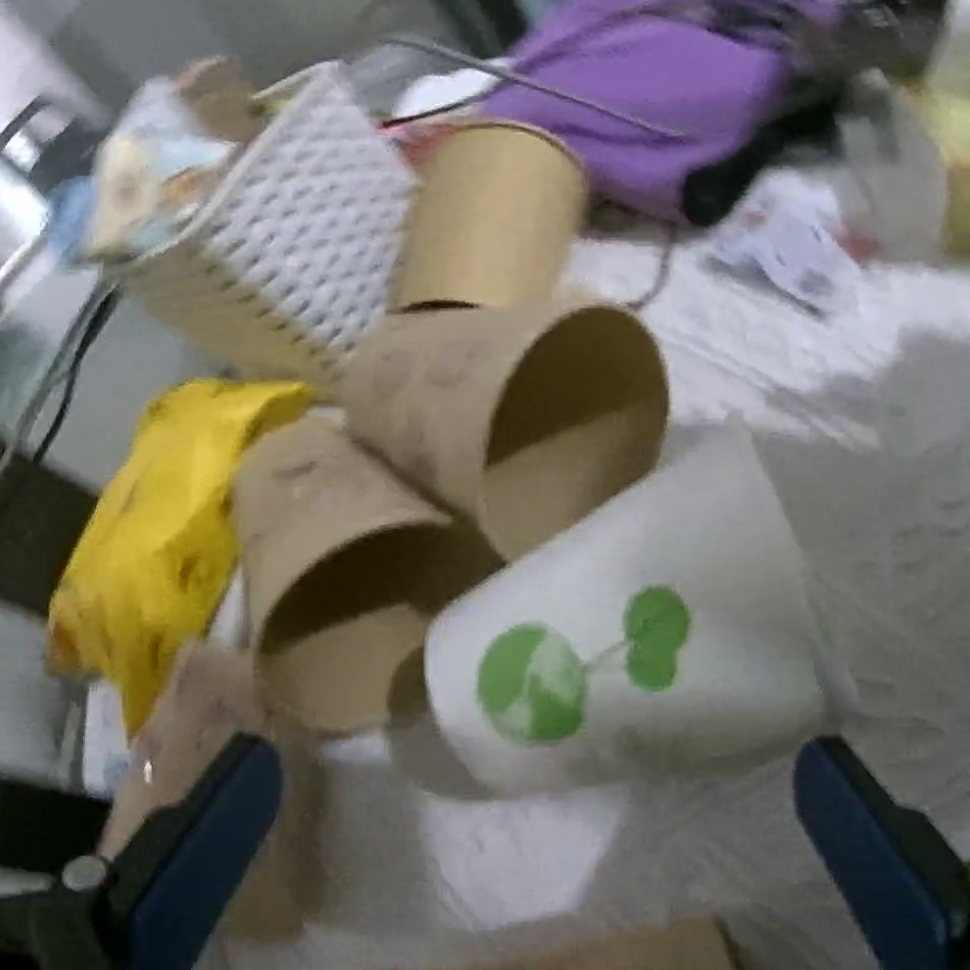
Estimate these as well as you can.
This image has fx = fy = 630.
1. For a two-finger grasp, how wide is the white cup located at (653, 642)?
Looks like 54 mm.
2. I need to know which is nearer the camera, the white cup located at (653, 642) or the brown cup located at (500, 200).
Pretty sure it's the white cup.
